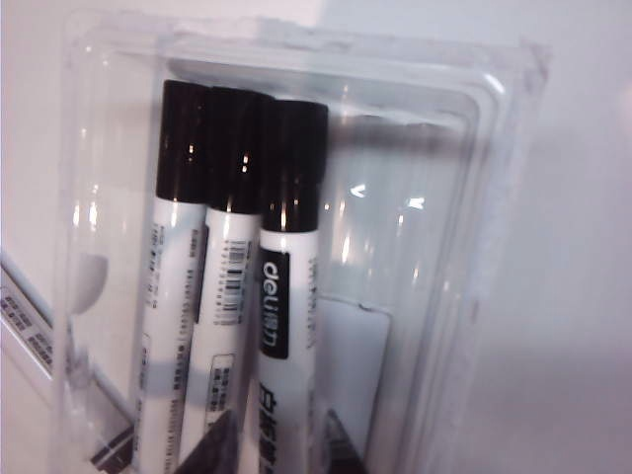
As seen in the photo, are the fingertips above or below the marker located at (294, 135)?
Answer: below
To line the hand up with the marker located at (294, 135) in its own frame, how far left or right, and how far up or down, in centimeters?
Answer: 0.2 cm right; 4.7 cm up
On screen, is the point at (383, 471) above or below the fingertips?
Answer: below
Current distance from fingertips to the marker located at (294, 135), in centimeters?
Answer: 6.1 cm
